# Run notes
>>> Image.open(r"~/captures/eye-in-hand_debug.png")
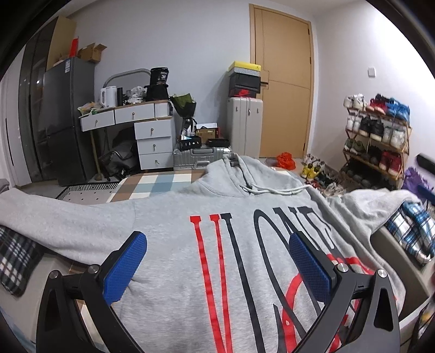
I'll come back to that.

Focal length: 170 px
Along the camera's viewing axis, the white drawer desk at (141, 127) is 125.0 cm out.
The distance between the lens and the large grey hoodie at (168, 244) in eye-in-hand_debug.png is 28.4 cm.
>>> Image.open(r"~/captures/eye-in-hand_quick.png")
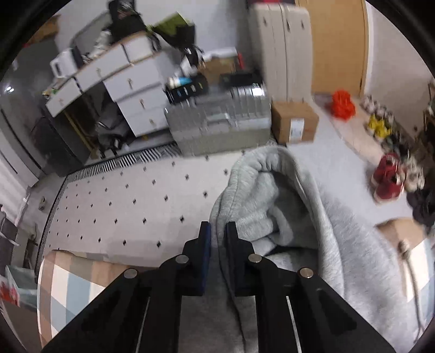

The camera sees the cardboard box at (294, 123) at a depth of 74.7 cm.
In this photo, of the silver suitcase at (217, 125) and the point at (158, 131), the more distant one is the point at (158, 131).
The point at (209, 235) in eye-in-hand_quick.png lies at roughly 10.3 cm from the camera.
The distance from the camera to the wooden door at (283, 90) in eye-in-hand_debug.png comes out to 162.1 cm.
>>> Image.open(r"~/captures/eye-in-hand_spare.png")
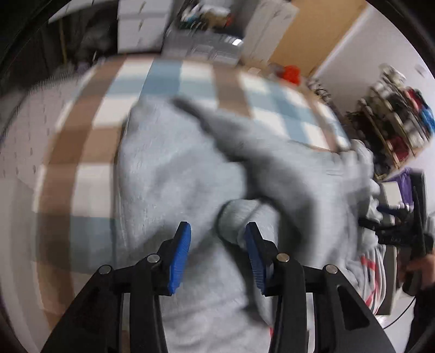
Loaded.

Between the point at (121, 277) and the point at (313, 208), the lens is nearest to the point at (121, 277).
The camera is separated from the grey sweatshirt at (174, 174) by 14.9 cm.
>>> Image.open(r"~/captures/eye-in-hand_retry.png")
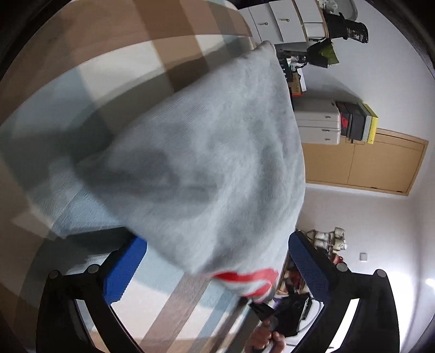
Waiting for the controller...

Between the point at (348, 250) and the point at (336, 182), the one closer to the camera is the point at (348, 250).
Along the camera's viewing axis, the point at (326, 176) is 172.4 cm out.
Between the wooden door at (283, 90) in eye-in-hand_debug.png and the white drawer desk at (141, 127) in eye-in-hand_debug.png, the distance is 159.4 cm.
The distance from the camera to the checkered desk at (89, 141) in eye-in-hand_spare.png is 14.5 cm.
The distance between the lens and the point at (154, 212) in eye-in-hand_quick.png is 68.4 cm.
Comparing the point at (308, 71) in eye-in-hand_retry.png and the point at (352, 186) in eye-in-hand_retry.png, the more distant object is the point at (352, 186) in eye-in-hand_retry.png.
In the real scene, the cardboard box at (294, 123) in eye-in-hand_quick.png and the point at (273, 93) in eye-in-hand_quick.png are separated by 21.3 cm, point to point.
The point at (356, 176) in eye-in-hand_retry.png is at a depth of 146.9 cm.
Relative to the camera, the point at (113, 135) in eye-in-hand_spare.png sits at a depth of 15.7 cm.
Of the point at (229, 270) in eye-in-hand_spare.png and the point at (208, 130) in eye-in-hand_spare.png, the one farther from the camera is the point at (208, 130) in eye-in-hand_spare.png.
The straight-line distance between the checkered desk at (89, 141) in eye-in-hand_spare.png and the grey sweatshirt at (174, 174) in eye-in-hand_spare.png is 11.3 cm.
